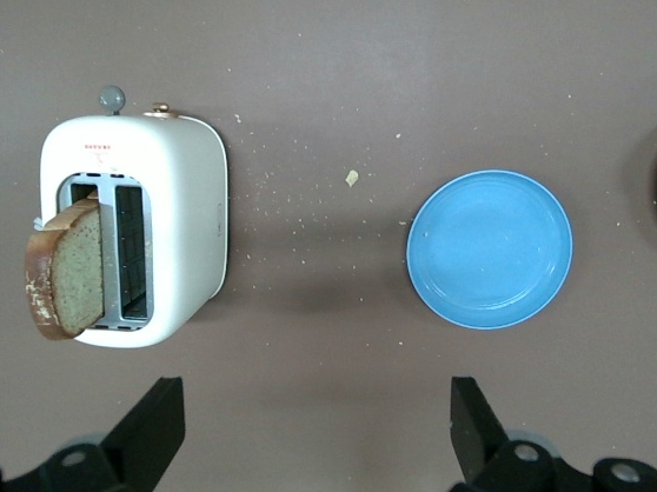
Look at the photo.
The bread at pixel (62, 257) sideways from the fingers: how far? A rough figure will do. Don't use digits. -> left twenty-two centimetres
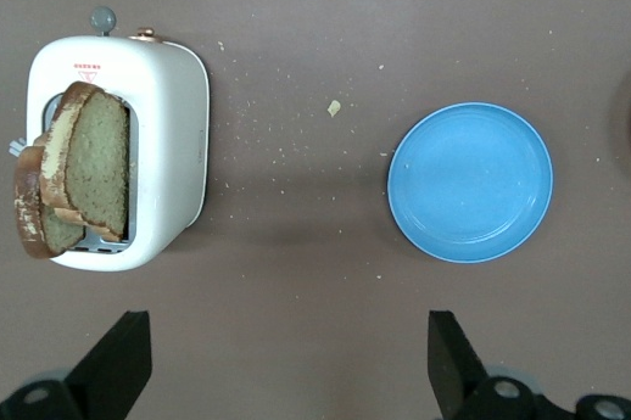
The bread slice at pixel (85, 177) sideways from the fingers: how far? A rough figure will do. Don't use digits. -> left eighteen centimetres
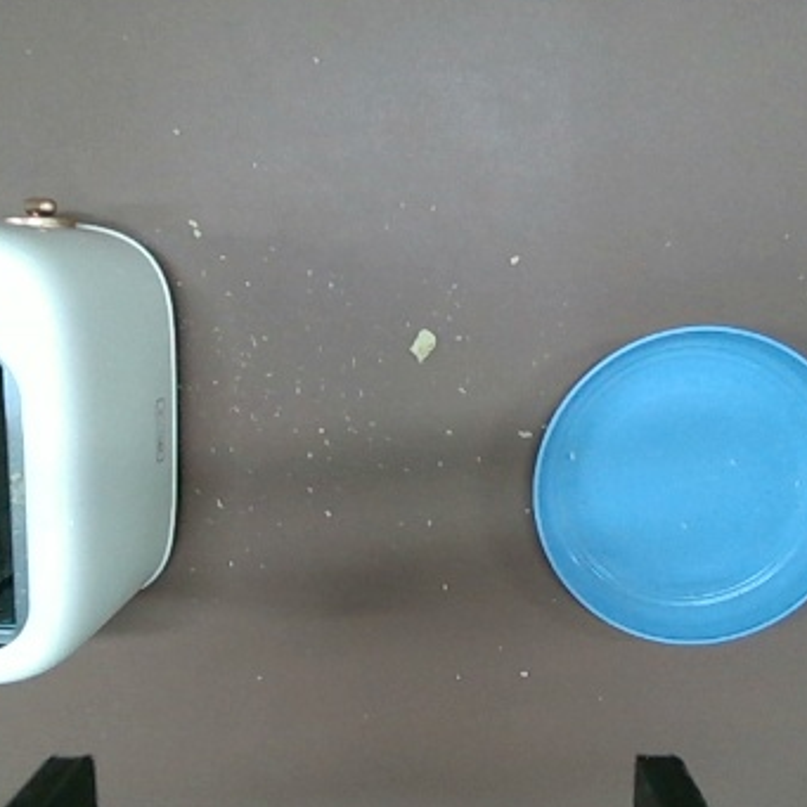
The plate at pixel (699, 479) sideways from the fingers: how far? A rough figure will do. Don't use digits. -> right eighteen centimetres
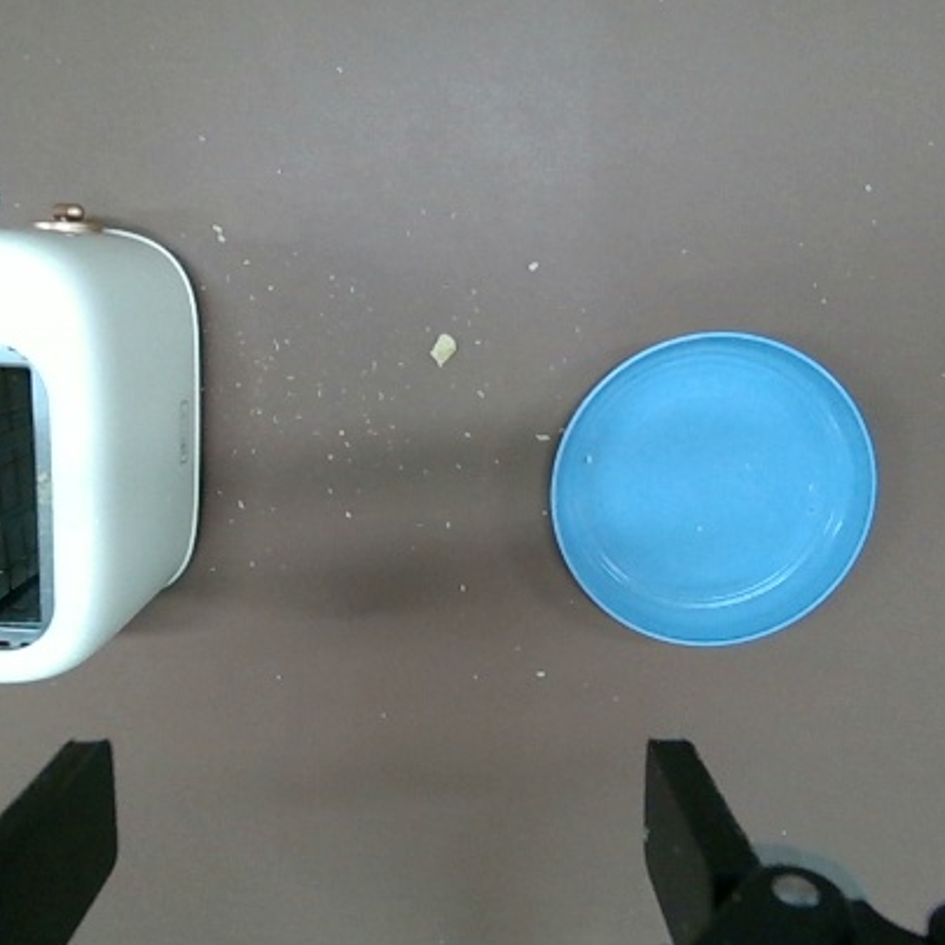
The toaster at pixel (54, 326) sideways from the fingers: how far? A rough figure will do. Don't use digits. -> left seventeen centimetres
